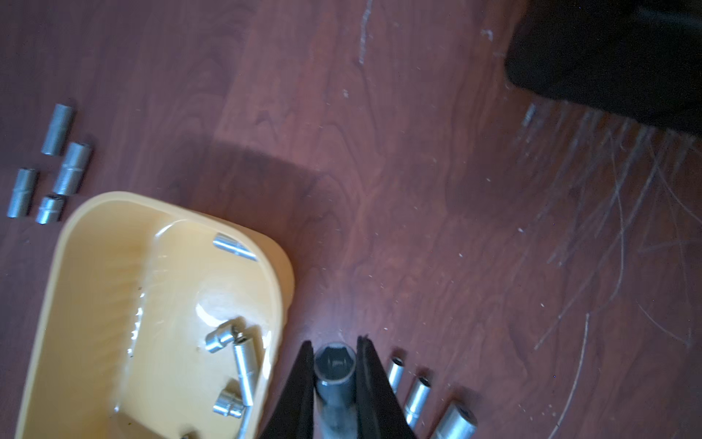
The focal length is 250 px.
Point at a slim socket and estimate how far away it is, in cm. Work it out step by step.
Position in the image: (76, 157)
Endpoints: (63, 195), (82, 144)
Apparent size = √((82 − 63)² + (195 − 144)²) = 54 px
Actual size ≈ 5.1 cm
Depth = focal length × actual size / apparent size = 250 × 5.1 / 54 = 23.6 cm
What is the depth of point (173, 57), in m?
0.230
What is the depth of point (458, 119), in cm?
19.7
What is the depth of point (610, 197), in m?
0.182
